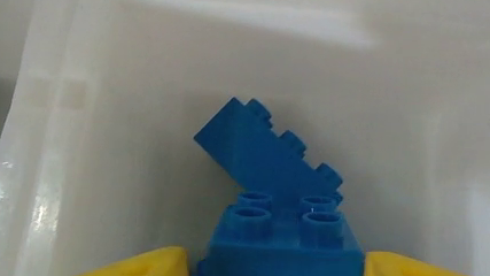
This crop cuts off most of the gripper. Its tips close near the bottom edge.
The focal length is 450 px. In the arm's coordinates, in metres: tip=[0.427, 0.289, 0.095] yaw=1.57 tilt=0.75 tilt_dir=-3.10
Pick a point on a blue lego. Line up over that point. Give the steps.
Blue lego: at (277, 234)
Where the gripper would land: (276, 273)
Offset right in the image ≈ 0.000 m
Offset up in the image ≈ 0.008 m
Image right, in the arm's axes = (cos(yaw), sin(yaw)) = (cos(1.57), sin(1.57)) = (0.001, 1.000)
Image up, in the arm's axes = (-sin(yaw), cos(yaw)) = (-1.000, 0.001)
Move = offset right × image right + offset up × image up = 0.000 × (0.001, 1.000) + 0.008 × (-1.000, 0.001) = (-0.008, 0.000) m
New position = tip + move = (0.427, 0.289) + (-0.008, 0.000) = (0.419, 0.289) m
Distance to move = √((-0.008)² + 0.000²) = 0.008 m
Already lined up (within 0.02 m)? 0.008 < 0.02, so yes
